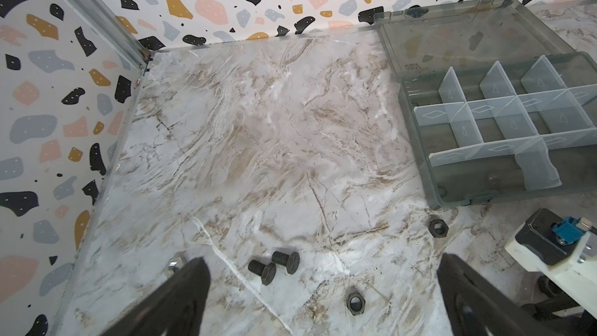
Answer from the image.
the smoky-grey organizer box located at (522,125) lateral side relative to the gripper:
right
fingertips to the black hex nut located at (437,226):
27.9 cm
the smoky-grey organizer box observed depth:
32.9 cm
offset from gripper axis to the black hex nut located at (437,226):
15.6 cm right, then 15.6 cm down
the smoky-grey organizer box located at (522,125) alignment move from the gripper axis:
28.2 cm right, then 4.4 cm down
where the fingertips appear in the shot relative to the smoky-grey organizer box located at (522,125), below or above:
below
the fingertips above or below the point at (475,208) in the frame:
below
